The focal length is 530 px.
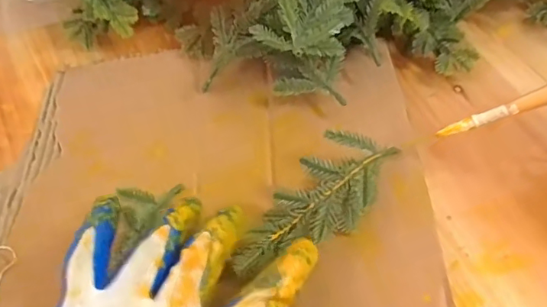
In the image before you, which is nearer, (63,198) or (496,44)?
(63,198)

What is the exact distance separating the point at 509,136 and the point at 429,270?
0.135 metres

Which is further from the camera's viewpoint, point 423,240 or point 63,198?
point 63,198

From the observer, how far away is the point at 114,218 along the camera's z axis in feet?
0.925

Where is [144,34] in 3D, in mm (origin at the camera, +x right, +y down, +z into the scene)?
(-111, -102, 457)

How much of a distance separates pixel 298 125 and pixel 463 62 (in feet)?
0.440

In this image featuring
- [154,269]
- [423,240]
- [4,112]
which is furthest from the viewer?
[4,112]

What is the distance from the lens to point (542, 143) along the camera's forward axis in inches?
14.10

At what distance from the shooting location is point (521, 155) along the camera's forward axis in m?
0.354

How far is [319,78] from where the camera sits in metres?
0.361

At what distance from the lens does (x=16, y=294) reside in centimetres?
31.1

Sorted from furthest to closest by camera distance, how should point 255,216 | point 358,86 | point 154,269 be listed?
point 358,86 > point 255,216 > point 154,269

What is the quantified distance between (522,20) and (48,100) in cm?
38.0

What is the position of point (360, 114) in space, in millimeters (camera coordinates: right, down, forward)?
(59, -26, 356)

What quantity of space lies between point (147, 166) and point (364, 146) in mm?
149

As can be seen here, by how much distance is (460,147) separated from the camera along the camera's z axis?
1.168 feet

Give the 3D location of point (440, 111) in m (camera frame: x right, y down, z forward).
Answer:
(0.119, -0.030, 0.380)

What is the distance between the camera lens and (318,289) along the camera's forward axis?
29.2cm

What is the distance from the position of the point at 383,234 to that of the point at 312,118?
0.101m

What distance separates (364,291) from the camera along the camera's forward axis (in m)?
0.284

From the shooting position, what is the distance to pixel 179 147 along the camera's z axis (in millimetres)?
373

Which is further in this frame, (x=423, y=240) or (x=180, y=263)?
(x=423, y=240)

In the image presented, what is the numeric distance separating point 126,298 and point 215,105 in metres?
0.175
